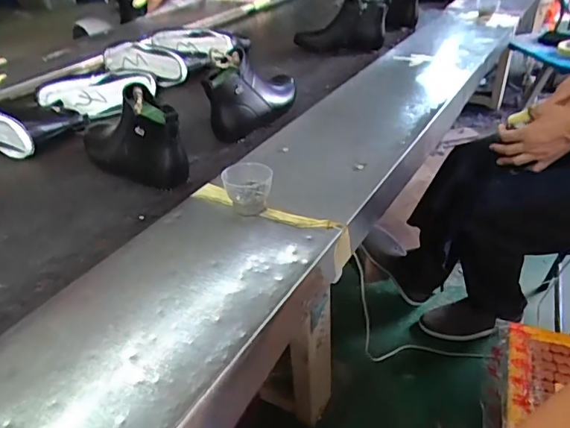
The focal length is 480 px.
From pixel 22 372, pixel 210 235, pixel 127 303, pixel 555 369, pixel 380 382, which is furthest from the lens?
pixel 380 382

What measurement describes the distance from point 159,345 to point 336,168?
512mm

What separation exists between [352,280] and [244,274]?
89.6cm

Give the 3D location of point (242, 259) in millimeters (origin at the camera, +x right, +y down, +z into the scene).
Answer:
(-49, 52, 551)

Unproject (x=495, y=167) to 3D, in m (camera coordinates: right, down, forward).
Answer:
(0.410, -0.091, 0.924)

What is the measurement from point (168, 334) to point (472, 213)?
75.4 centimetres

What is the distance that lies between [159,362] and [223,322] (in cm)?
6.9

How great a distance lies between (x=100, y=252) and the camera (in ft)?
2.080

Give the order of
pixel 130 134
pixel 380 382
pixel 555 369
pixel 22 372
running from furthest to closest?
pixel 380 382 > pixel 130 134 > pixel 555 369 > pixel 22 372

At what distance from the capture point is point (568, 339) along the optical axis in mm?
687

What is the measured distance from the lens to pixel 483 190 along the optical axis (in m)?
0.968

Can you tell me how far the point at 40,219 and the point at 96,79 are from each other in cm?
41.3

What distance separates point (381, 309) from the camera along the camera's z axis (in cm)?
130.5

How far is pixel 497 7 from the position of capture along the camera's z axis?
109.9 cm

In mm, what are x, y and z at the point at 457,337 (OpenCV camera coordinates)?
(443, 317, 1219)

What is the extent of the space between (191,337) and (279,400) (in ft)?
2.325

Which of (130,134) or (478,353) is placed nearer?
(130,134)

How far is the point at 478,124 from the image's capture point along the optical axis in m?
1.832

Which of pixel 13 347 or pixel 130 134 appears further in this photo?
pixel 130 134

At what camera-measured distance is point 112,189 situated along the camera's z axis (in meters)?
0.793

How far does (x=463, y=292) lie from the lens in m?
1.317

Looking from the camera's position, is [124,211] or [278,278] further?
[124,211]

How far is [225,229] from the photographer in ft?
1.969
